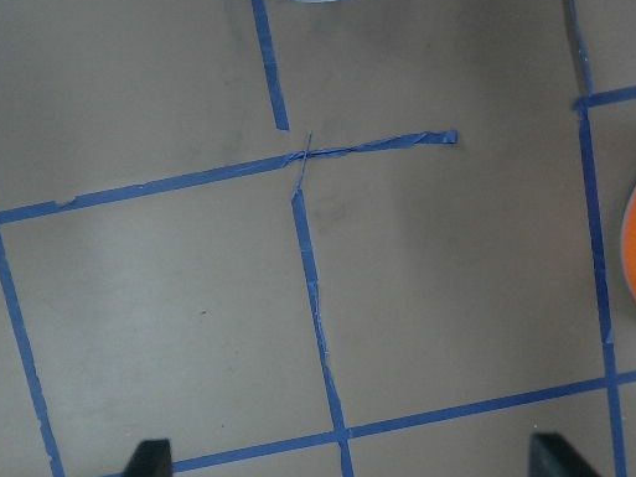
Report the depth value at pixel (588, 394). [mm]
Roughly 504 mm
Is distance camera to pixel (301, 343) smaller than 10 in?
No
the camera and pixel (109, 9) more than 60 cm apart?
No
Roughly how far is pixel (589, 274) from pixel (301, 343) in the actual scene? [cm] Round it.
Roughly 25 cm
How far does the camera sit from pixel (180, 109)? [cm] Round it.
Roughly 45 cm
